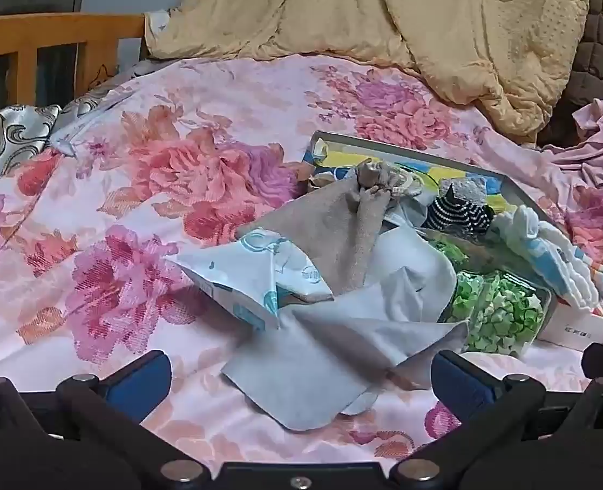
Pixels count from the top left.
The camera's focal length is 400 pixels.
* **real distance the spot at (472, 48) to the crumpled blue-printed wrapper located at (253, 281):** 1058 millimeters
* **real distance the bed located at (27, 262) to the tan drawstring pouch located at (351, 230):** 243 millimeters
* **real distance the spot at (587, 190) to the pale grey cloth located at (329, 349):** 625 millimeters
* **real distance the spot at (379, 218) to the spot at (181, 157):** 221 millimeters
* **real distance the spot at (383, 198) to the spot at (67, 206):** 252 millimeters
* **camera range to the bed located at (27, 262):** 229 millimeters
